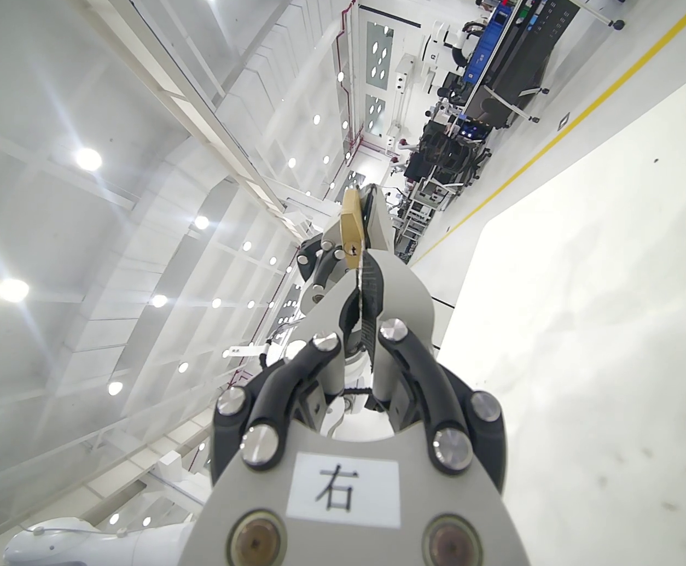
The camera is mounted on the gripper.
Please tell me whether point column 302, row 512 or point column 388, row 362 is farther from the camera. Point column 388, row 362.
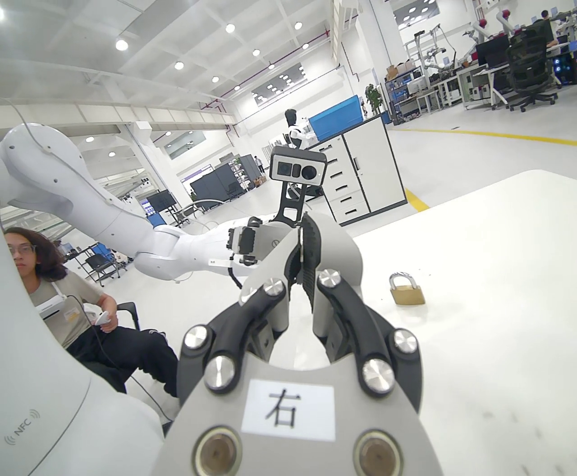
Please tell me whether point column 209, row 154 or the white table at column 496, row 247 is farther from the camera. Point column 209, row 154.
